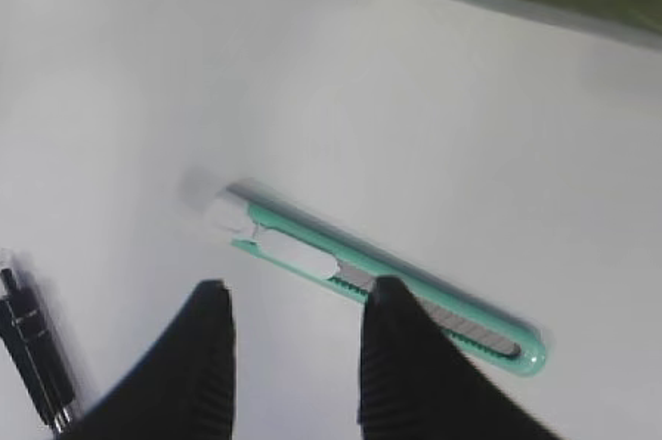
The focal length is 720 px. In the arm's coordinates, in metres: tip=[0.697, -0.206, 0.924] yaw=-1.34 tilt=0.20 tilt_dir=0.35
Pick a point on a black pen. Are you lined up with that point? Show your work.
Black pen: at (19, 319)
Spot straight below the gripper: (294, 136)
Error right in the image ≈ -0.092 m
Error up in the image ≈ -0.060 m
Image right, in the arm's axes = (cos(yaw), sin(yaw)) = (cos(-1.34), sin(-1.34)) = (0.229, -0.973)
Image up, in the arm's axes = (-sin(yaw), cos(yaw)) = (0.973, 0.229)
Move = error right * image right + error up * image up = -0.092 * (0.229, -0.973) + (-0.060) * (0.973, 0.229) = (-0.079, 0.076) m
Goal = tip + move = (0.697, -0.206) + (-0.079, 0.076) = (0.618, -0.130) m
Length of the move = sqrt((-0.079)^2 + 0.076^2) = 0.110 m
Lined up (within 0.02 m)? 0.110 >= 0.02, so no
